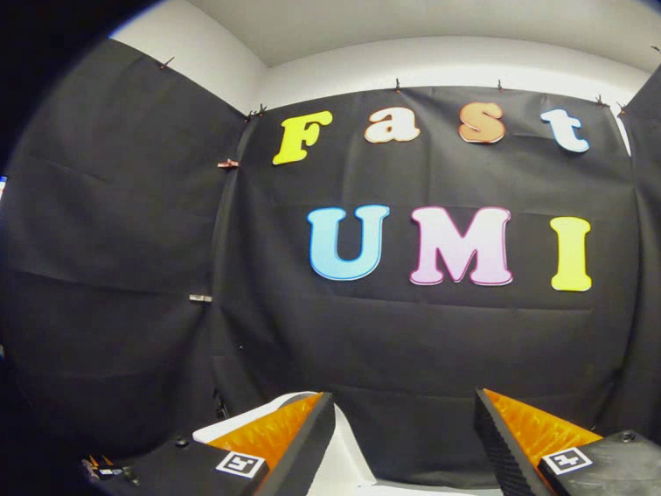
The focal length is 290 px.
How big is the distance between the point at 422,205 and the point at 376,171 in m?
0.27

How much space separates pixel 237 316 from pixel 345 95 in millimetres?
1388

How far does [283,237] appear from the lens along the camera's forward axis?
119.7cm

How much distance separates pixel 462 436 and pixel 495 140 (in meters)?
1.34

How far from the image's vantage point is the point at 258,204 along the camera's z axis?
1331mm

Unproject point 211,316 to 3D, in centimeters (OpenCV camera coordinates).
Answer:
(-58.4, 34.2, 125.0)

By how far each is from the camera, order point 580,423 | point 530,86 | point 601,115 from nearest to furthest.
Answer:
point 580,423, point 601,115, point 530,86

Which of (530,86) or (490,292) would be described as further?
(530,86)

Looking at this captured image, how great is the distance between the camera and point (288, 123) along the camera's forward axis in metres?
1.48

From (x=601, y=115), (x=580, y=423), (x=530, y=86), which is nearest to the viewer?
(x=580, y=423)

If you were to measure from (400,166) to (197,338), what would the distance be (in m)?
1.23

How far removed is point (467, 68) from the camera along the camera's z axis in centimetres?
121.1

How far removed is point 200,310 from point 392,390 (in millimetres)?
929

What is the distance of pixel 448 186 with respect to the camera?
99.4 centimetres

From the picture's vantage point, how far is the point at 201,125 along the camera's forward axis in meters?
1.38

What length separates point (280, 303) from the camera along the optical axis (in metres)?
1.10

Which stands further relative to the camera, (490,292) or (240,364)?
(240,364)

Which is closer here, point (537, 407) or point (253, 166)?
point (537, 407)

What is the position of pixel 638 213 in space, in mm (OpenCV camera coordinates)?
(1155, -216, 617)

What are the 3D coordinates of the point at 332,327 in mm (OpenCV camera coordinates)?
(-1, 319, 982)

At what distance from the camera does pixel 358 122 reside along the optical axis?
128.0cm

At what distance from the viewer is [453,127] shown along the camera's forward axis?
1077mm

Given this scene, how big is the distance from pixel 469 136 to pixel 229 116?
139.5 centimetres
